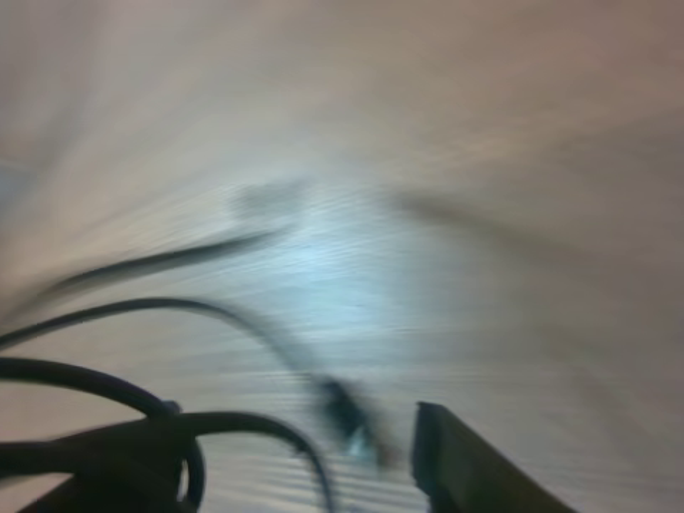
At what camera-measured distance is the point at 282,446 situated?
0.825ft

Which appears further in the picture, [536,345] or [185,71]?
[185,71]

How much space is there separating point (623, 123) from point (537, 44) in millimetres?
47

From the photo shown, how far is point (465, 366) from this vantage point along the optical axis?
0.655 ft

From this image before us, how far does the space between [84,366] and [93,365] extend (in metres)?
0.014

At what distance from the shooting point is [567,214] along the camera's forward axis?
0.597ft

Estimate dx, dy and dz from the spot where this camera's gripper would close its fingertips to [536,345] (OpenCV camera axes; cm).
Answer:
(8.3, 0.0, 9.0)

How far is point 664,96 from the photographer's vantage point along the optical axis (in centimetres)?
16.8

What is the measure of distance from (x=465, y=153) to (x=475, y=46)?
0.156 feet

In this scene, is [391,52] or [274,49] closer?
[391,52]

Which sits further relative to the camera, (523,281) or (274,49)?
(274,49)

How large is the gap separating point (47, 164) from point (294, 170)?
1.103ft

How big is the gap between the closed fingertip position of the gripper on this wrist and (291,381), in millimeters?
161

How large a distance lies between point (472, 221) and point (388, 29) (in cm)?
10.9

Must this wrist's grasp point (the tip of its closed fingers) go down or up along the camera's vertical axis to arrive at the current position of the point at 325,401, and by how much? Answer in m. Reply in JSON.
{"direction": "down", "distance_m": 0.040}

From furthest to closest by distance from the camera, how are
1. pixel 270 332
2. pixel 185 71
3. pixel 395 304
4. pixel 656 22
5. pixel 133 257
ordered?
pixel 133 257, pixel 185 71, pixel 270 332, pixel 395 304, pixel 656 22

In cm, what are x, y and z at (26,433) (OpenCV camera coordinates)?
(-31.5, 17.7, 43.4)

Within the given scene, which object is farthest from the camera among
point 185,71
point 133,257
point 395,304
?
point 133,257

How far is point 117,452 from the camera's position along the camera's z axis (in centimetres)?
6.7

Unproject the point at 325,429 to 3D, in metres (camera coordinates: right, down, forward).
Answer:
(-0.009, 0.089, 0.237)

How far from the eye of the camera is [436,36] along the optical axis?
0.218 m

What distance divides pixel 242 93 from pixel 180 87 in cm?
7.0

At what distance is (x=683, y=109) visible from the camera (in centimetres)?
16.5

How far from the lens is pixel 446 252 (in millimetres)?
207

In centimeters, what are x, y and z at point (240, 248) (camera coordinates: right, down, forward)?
(-6.3, -0.5, 28.1)

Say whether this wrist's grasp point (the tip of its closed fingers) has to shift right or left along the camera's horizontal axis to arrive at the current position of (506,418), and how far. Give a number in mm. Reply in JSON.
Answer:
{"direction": "right", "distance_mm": 73}

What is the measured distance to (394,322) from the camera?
21.9 centimetres
